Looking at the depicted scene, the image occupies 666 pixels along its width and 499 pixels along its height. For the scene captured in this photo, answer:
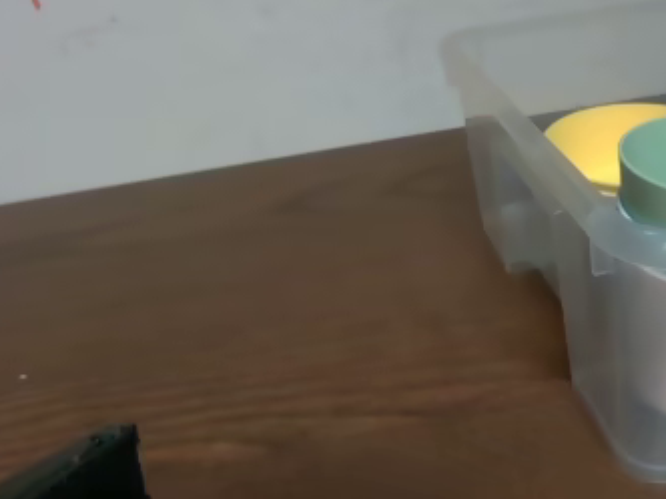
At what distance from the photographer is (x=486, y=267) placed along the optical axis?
1.375 feet

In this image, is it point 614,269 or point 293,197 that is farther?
point 293,197

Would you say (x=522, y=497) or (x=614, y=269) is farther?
(x=522, y=497)

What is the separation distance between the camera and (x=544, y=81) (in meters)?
0.410

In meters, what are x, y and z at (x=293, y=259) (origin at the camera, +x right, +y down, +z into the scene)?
(-0.025, 0.007, 0.469)

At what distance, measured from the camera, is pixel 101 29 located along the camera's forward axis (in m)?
0.557

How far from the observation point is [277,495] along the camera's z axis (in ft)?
0.997

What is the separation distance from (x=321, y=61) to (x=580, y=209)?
394 mm

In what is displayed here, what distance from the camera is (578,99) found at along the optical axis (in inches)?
16.51

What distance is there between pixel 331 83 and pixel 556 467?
1.314ft

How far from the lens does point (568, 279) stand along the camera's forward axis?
271 millimetres

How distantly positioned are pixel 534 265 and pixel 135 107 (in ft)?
1.231

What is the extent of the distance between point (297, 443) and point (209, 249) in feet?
0.695

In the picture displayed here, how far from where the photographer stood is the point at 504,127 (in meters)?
0.285

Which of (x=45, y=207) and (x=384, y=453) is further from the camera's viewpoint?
(x=45, y=207)

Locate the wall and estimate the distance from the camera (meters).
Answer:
(195, 3), 0.546 meters

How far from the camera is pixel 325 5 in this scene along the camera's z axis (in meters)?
0.546

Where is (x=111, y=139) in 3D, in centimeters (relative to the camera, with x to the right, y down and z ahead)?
(-19.1, -9.8, 60.6)
